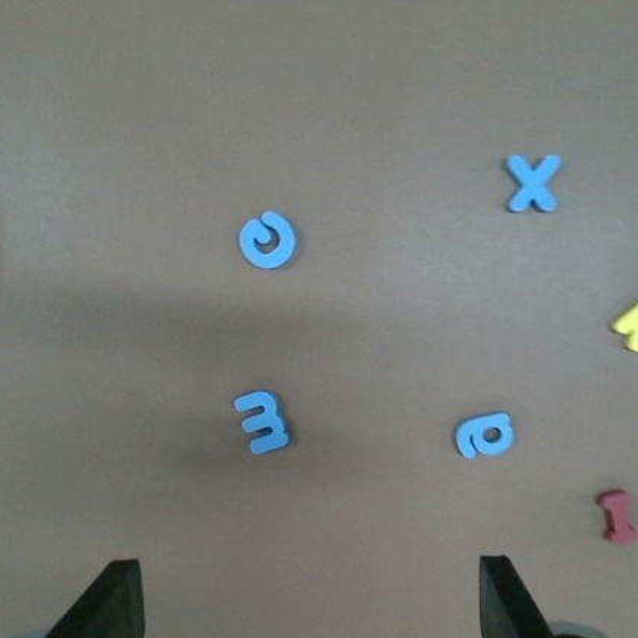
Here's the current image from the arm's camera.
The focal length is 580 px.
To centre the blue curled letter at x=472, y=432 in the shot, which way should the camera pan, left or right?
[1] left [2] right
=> 2
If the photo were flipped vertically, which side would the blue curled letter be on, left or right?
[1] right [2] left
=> 1
